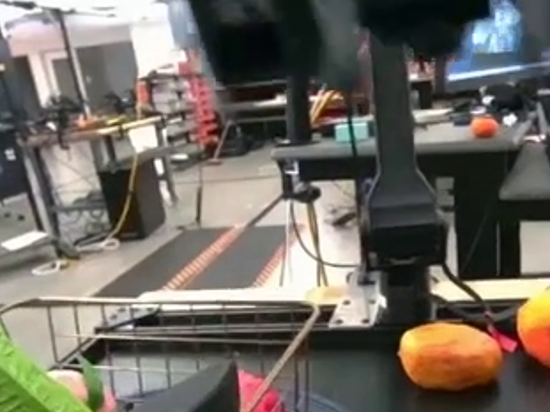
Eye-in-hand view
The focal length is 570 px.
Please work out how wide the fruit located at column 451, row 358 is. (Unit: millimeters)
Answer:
60 millimeters
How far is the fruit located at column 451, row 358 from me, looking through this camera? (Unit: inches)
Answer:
19.9 inches
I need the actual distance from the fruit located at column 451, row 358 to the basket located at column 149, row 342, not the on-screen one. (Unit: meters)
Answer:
0.356 meters
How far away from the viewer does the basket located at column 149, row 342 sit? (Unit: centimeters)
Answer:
66.1 centimeters
